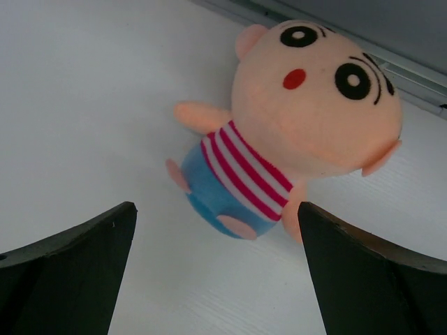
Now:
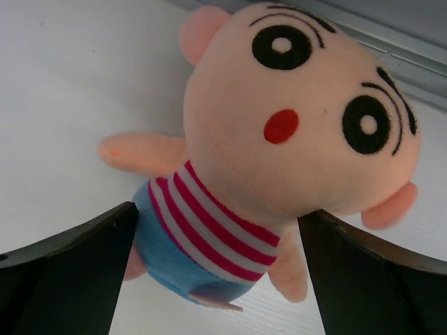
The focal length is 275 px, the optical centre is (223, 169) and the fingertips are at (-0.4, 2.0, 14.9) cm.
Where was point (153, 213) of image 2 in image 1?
[201, 154]
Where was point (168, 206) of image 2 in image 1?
[213, 149]
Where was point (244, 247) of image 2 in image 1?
[263, 182]
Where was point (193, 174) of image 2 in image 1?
[233, 127]
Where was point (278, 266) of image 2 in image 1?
[288, 209]
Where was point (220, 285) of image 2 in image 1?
[242, 211]
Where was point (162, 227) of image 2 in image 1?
[206, 162]
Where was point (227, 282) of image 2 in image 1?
[247, 209]
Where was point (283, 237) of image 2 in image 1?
[295, 186]
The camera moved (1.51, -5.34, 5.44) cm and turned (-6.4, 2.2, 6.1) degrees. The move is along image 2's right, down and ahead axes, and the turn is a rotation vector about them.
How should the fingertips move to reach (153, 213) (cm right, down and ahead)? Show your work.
Same point in image 1: (201, 154)
Lens distortion: small
With the camera's turn undone = (201, 154) rotated by (6.4, -2.2, -6.1) degrees = (187, 126)
Parallax in y = 126 − 213 = -87 px
Pixels from centre = 126 − 169 = -43 px
Depth = (focal length × move down − pixels from centre × move ahead) ÷ parallax = (275 × (-5.34) − (-43) × 5.44) ÷ (-87) = (-1468.5 − (-233.92)) ÷ (-87) = -1234.58 ÷ (-87) = 14.2 cm
Right of the camera = (x − centre x) × depth ÷ focal length = (153 − 223) × 14.2 ÷ 275 = -3.6 cm
Down from the camera = (y − centre y) × depth ÷ focal length = (213 − 169) × 14.2 ÷ 275 = 2.3 cm
From the fingertips = (right, down, depth) − fingertips = (-3.6, 2.3, 14.2) − (-0.4, 2.0, 14.9) = (-3.2, 0.3, -0.7) cm
Between the fingers? maybe
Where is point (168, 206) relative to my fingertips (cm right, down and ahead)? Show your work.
Same point in image 1: (213, 149)
Lens distortion: small
With the camera's turn undone = (213, 149) rotated by (6.4, -2.2, -6.1) degrees = (198, 119)
Parallax in y = 119 − 206 = -87 px
Pixels from centre = 119 − 169 = -50 px
Depth = (focal length × move down − pixels from centre × move ahead) ÷ parallax = (275 × (-5.34) − (-50) × 5.44) ÷ (-87) = (-1468.5 − (-272)) ÷ (-87) = -1196.5 ÷ (-87) = 13.8 cm
Right of the camera = (x − centre x) × depth ÷ focal length = (168 − 223) × 13.8 ÷ 275 = -2.8 cm
Down from the camera = (y − centre y) × depth ÷ focal length = (206 − 169) × 13.8 ÷ 275 = 1.9 cm
From the fingertips = (right, down, depth) − fingertips = (-2.8, 1.9, 13.8) − (-0.4, 2.0, 14.9) = (-2.4, -0.1, -1.1) cm
Between the fingers? maybe
